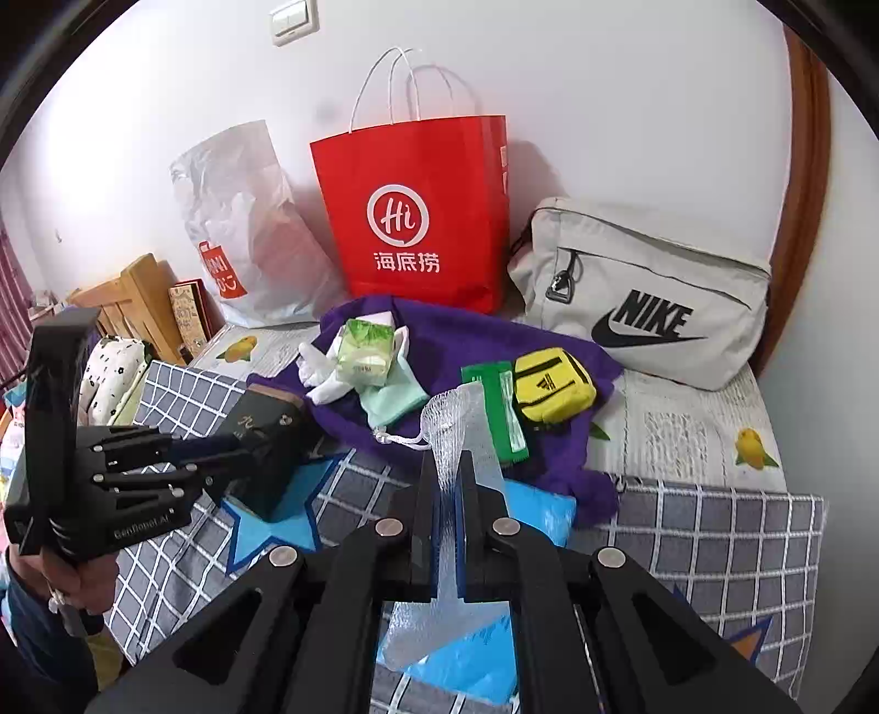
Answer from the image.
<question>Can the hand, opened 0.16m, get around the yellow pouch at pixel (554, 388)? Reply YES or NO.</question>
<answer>YES</answer>
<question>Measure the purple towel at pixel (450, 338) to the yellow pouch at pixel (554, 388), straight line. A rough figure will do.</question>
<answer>0.16m</answer>
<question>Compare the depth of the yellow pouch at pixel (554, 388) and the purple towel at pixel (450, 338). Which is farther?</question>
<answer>the purple towel</answer>
